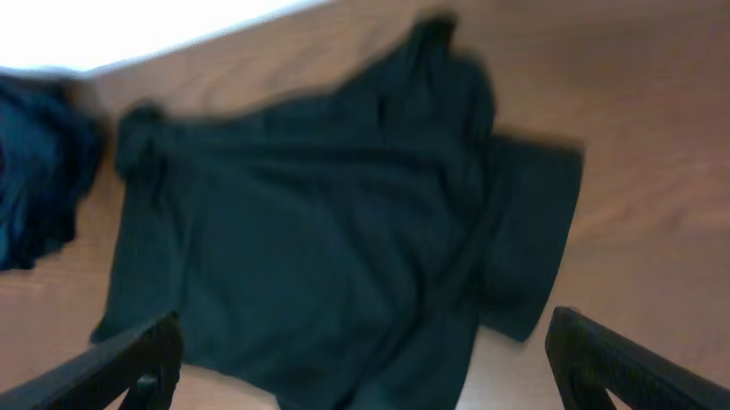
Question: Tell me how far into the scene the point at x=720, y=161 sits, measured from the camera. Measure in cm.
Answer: 33.3 centimeters.

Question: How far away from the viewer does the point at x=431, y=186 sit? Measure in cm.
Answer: 41.1 centimeters.

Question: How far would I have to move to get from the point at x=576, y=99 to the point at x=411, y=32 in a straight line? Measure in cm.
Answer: 20.0 centimeters.

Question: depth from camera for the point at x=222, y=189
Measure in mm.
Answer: 495 millimeters.

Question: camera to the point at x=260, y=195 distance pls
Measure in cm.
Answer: 47.6 centimeters.

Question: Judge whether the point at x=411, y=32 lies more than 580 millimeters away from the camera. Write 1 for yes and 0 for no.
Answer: 0

